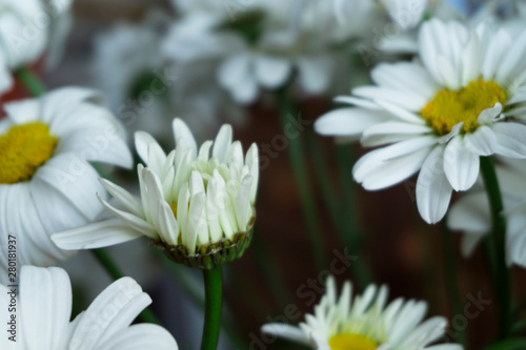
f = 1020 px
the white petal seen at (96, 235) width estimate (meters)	0.006
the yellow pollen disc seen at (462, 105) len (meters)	0.023
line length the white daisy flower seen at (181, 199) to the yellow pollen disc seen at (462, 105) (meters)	0.089
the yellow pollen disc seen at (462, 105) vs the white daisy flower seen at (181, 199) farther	yellow pollen disc
